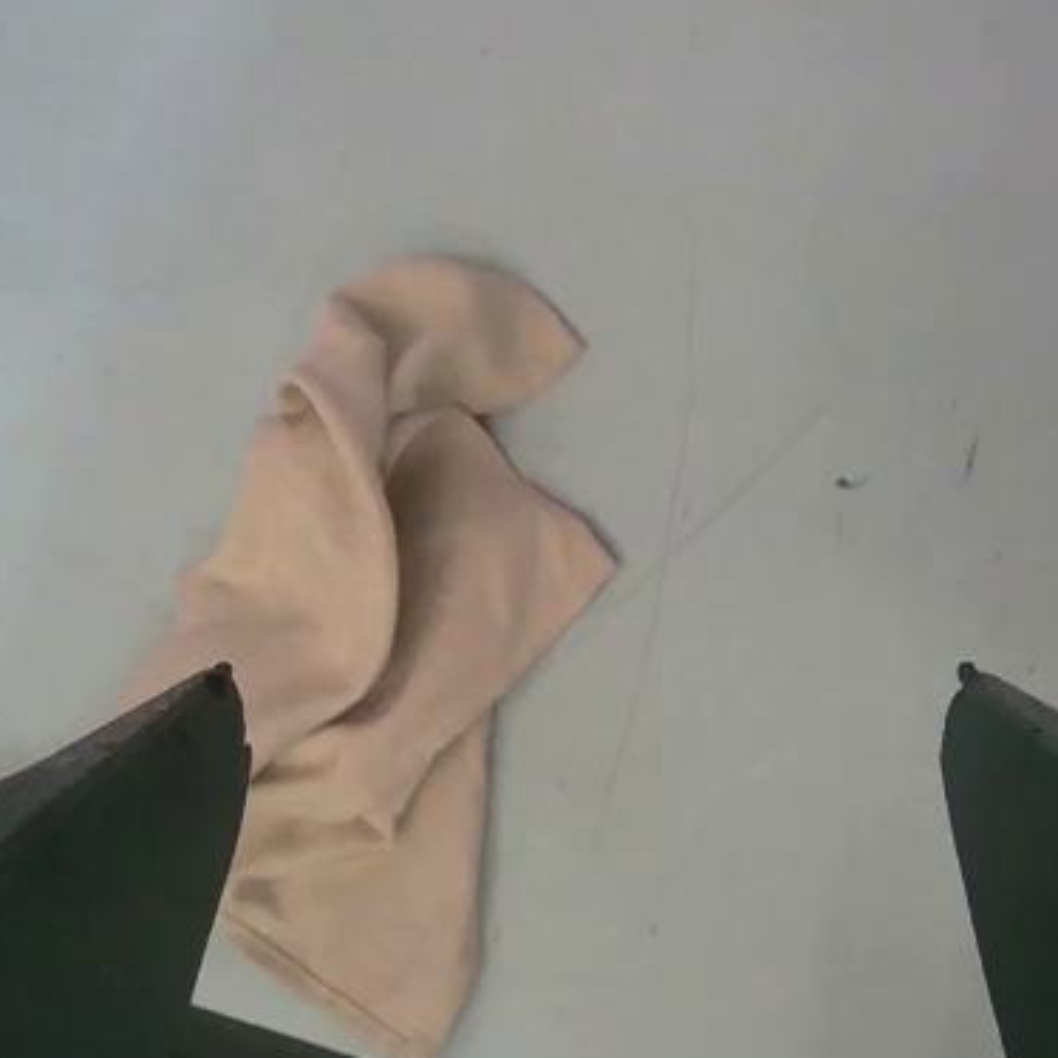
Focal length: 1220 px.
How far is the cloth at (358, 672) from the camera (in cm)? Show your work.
Actual size ~ 29.9 cm
Endpoints: (260, 961), (493, 275)
Apparent size = sqrt((493 - 260)**2 + (961 - 275)**2) = 724 px
Distance = focal length * actual size / apparent size = 1220 * 29.9 / 724 = 50.4 cm
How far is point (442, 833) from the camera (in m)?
0.467
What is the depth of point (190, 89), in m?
0.640
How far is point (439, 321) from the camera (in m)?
0.531
